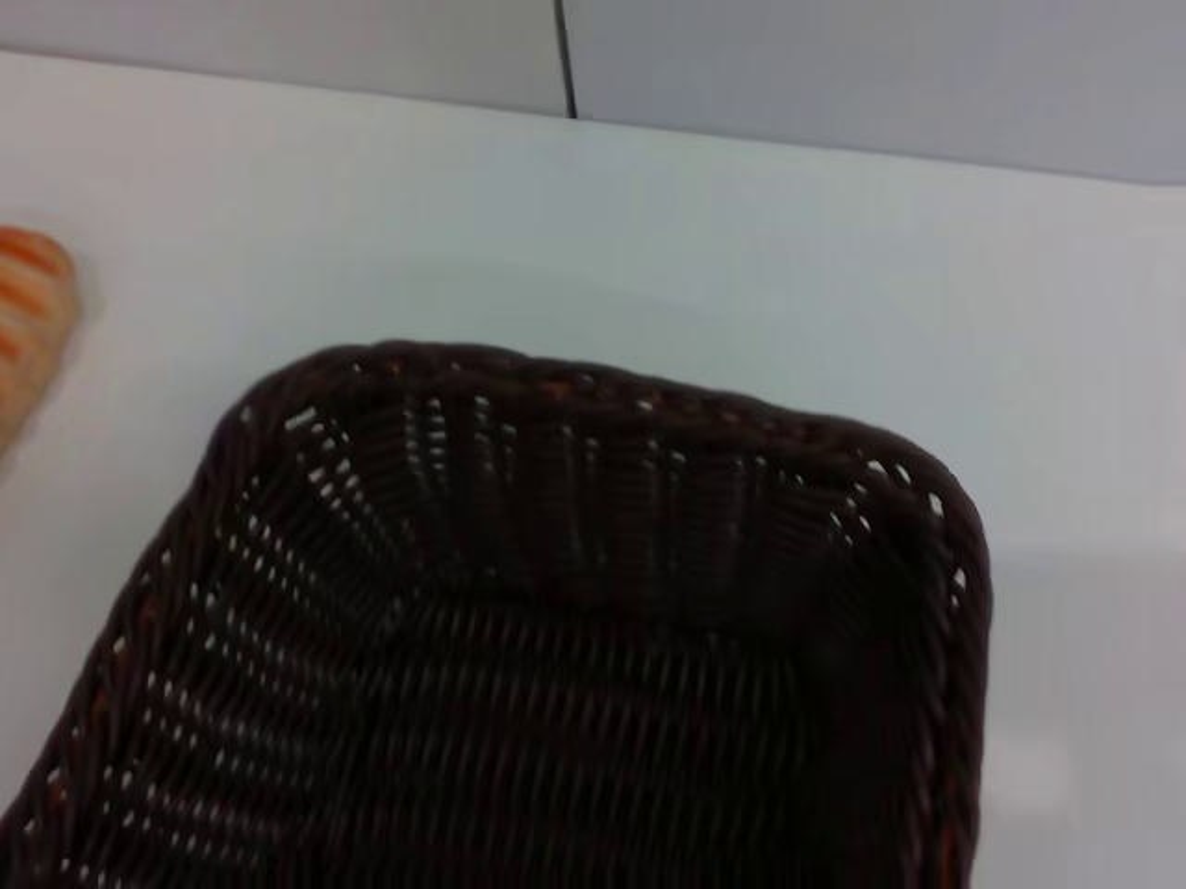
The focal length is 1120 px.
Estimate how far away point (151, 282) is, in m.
0.434
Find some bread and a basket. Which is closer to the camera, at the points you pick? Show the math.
Bread: pixel (39, 291), depth ≈ 39.2 cm
Basket: pixel (479, 615), depth ≈ 35.2 cm
Compare the depths: 35.2 < 39.2
Answer: basket
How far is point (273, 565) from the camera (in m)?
0.309
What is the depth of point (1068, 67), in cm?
38.6
